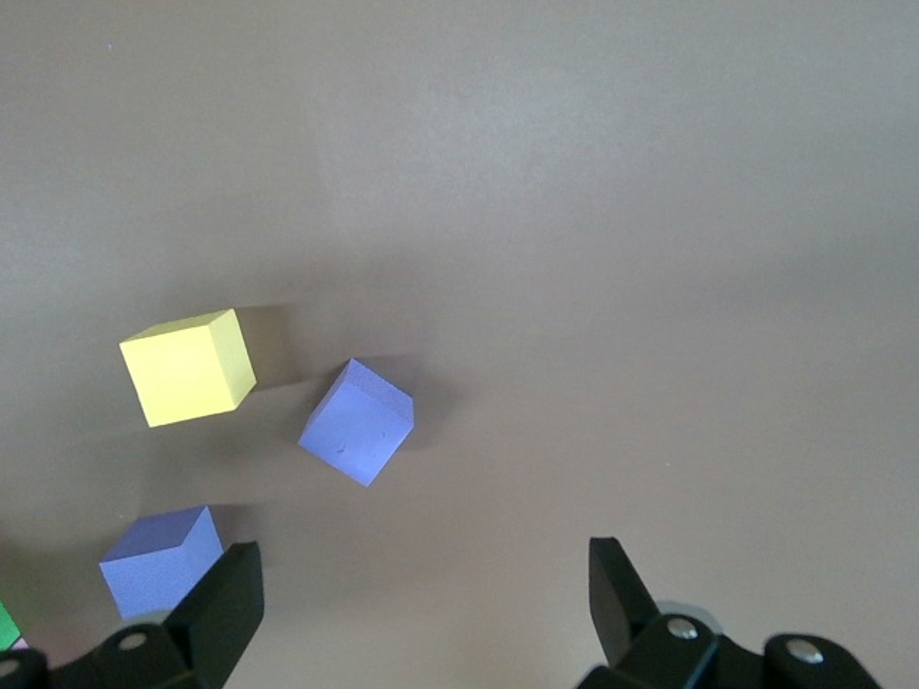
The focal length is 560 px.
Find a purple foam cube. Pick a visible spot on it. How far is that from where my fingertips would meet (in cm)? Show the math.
Where the fingertips would meet: at (425, 549), depth ≈ 16.4 cm
Purple foam cube: at (362, 419), depth ≈ 39.5 cm
Ahead = object depth - fingertip depth = 39.5 - 16.4 = 23.1 cm
Right of the fingertips ≈ -6.0 cm
Down from the fingertips ≈ -0.8 cm
Total distance = √(ahead² + right² + down²) = √(23.1² + (-6.0)² + (-0.8)²) = 23.9 cm
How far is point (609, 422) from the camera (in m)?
0.481
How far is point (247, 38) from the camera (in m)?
0.381
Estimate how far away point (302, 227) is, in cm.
41.6
